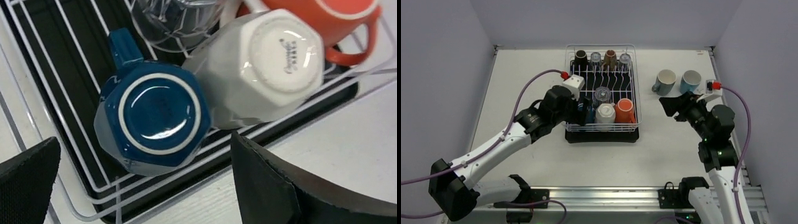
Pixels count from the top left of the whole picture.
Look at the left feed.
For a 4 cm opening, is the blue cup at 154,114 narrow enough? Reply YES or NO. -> NO
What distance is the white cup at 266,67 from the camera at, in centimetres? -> 18.6 cm
